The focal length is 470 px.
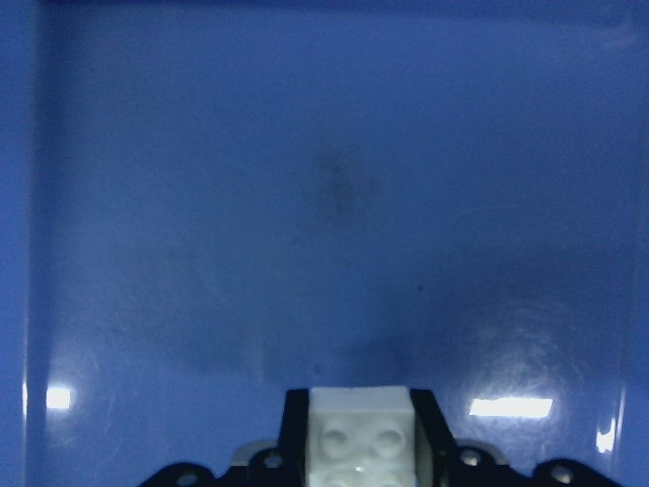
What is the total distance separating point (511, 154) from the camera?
0.163 metres

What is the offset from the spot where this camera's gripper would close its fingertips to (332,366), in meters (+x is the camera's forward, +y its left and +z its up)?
(0.009, 0.011, 0.014)

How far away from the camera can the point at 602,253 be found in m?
0.165

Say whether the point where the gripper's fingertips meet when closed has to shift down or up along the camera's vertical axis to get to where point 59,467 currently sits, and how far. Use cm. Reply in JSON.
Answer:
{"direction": "down", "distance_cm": 2.5}

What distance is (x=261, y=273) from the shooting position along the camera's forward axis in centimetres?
16.8

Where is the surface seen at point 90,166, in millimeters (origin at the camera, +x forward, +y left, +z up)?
(168, 84, 28)

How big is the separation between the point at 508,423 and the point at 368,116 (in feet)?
0.396

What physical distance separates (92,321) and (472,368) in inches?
5.45

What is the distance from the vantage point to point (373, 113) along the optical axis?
164 mm

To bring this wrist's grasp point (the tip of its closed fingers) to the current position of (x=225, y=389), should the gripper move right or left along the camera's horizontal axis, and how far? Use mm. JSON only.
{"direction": "left", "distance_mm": 49}

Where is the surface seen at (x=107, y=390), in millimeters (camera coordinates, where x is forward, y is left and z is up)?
(173, 81, -53)

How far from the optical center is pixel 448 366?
0.169 m

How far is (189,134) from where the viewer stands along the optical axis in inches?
6.53

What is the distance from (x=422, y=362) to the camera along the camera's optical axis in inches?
6.64

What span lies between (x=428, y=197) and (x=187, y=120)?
8.9 centimetres

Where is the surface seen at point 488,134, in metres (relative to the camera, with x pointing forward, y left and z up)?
(0.163, -0.056, 0.038)

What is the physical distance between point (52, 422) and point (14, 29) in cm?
14.0

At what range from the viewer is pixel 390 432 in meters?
0.139

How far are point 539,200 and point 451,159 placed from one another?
3.4 cm

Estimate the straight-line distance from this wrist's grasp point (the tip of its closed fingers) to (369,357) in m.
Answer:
0.019

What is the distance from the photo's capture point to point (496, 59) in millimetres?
161

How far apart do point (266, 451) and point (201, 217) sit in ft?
0.275
